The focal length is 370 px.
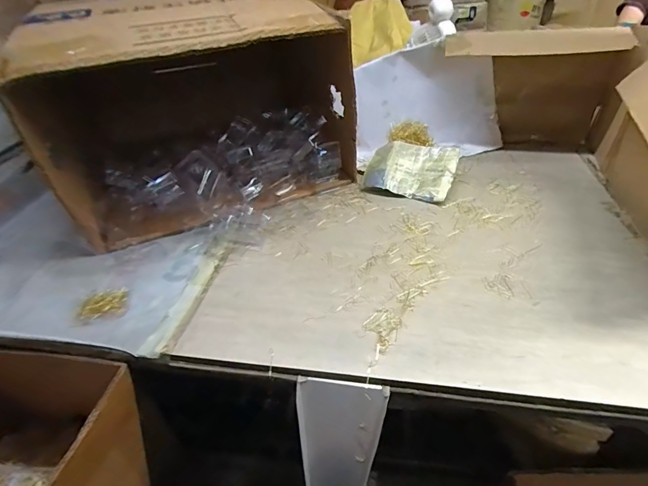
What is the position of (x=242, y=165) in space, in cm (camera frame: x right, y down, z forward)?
(-17.0, -16.4, 78.7)

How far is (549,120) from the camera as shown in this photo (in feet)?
2.945

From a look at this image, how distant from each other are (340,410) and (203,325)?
288 mm

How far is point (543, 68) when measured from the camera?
0.851 meters

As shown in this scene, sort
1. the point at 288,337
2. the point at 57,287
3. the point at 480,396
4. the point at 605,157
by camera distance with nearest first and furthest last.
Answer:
the point at 480,396 < the point at 288,337 < the point at 57,287 < the point at 605,157

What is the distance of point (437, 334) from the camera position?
0.511 m

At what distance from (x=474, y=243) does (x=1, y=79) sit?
0.719 metres

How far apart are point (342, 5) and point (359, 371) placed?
1.869 m

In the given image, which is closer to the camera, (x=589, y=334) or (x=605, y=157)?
(x=589, y=334)

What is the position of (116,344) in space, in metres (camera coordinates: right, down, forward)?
(-0.298, 0.146, 0.564)

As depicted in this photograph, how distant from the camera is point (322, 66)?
30.84 inches

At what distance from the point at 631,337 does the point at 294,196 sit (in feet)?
1.960

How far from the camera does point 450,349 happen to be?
0.492 metres

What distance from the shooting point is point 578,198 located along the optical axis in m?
0.717

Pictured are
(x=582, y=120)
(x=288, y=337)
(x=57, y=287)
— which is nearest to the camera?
(x=288, y=337)

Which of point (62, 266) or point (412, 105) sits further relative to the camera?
point (412, 105)

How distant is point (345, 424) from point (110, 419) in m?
0.363

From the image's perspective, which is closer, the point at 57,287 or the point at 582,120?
the point at 57,287

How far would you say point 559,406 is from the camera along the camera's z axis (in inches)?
17.20

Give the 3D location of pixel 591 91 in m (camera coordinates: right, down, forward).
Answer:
(0.636, -0.359, 0.840)

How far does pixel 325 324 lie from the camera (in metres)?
0.546

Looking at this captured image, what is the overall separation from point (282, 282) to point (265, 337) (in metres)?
0.109

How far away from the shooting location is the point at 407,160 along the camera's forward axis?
2.632 ft
